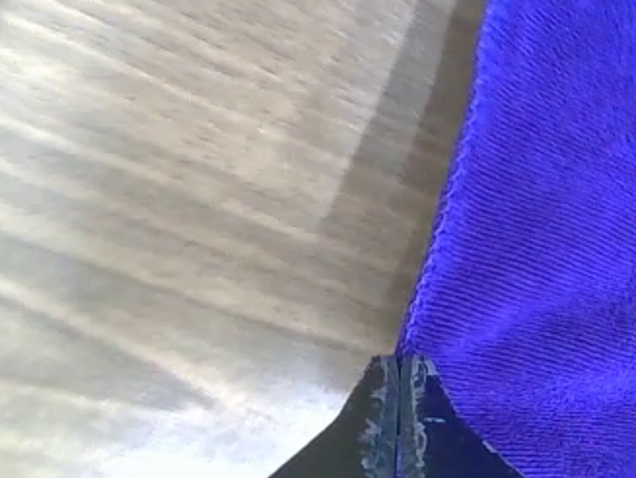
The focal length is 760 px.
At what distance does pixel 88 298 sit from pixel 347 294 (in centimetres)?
5.8

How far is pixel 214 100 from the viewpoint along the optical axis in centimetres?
17.1

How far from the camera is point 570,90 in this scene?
0.571 feet

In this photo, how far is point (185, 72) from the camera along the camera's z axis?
6.67 inches

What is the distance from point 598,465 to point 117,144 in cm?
13.8

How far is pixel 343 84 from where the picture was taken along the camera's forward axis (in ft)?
0.566

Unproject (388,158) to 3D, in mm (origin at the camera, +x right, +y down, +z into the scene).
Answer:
(16, -18, 176)

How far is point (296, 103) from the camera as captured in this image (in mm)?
172

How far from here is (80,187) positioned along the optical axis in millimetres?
171

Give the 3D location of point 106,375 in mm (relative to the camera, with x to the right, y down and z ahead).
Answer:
(-48, 31, 178)

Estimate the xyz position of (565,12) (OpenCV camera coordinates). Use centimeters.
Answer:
(5.7, -5.2, 17.1)

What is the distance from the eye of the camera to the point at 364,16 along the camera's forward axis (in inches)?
6.72

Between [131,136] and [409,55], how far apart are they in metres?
0.064

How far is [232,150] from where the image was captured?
173 mm

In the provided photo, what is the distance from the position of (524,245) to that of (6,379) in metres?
0.121

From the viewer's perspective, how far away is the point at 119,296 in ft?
0.576
